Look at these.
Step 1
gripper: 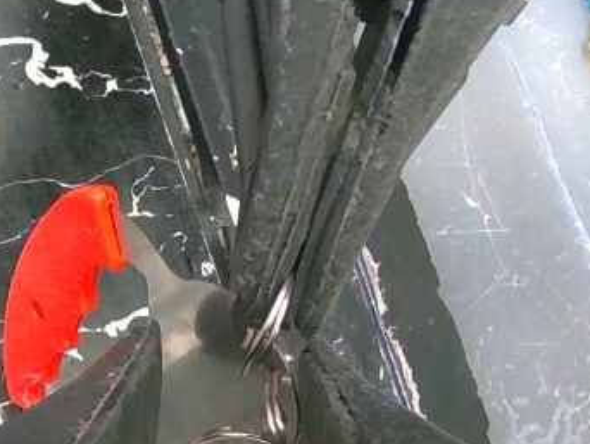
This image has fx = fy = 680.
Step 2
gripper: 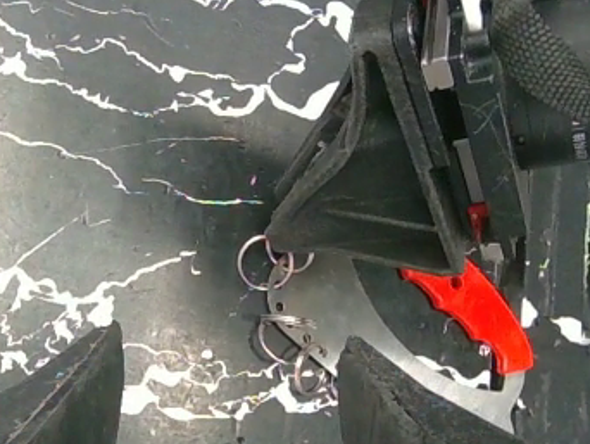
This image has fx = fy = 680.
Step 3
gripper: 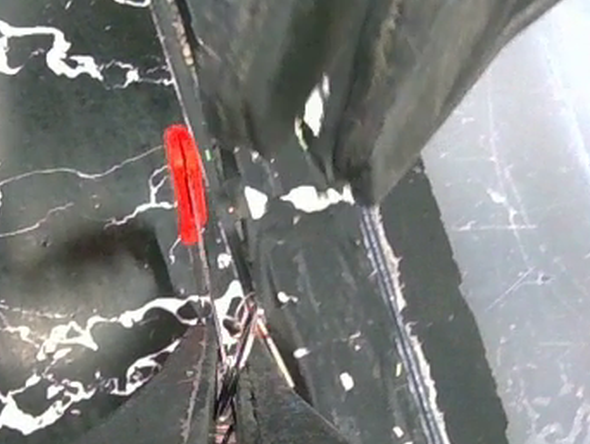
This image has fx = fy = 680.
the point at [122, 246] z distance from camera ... 271 mm
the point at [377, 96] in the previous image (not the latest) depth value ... 204 mm
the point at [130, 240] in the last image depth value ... 273 mm
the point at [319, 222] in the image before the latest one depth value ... 267 mm
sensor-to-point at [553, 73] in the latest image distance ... 489 mm
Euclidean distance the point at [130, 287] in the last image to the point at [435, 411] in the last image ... 170 mm
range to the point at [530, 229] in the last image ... 430 mm
